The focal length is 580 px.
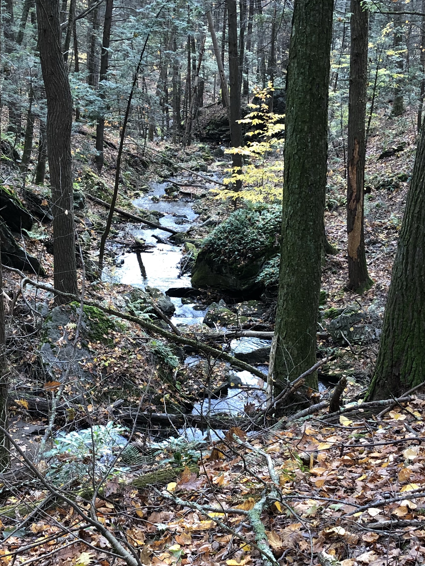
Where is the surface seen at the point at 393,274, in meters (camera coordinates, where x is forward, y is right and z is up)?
(5.66, 1.71, 0.06)

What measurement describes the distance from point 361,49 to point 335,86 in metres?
9.64

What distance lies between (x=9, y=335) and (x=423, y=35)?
19886mm

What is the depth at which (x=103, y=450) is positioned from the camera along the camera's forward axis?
5.22 meters

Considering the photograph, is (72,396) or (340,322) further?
(340,322)

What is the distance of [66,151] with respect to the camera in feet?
35.5

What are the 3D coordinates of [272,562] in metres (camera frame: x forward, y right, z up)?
(3.09, 0.33, -1.55)

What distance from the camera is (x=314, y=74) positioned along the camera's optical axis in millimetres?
6330

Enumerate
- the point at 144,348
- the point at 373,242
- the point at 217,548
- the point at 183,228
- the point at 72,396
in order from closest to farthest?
1. the point at 217,548
2. the point at 72,396
3. the point at 144,348
4. the point at 373,242
5. the point at 183,228

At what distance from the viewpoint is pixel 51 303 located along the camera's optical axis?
10.3m

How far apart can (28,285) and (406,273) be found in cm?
812

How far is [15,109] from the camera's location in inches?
788

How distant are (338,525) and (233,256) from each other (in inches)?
442

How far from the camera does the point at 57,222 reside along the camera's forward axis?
10.4 metres

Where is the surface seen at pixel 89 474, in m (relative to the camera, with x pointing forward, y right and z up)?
(4.59, -1.01, -1.56)

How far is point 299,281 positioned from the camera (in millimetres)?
6501

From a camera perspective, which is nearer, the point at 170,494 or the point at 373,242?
the point at 170,494

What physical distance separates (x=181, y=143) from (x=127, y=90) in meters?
16.4

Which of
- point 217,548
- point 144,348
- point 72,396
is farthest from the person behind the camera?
point 144,348

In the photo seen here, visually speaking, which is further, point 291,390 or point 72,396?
point 72,396

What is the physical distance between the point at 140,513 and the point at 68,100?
8.39 metres

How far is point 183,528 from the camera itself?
4.11 meters

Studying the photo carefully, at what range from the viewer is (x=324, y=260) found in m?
13.4
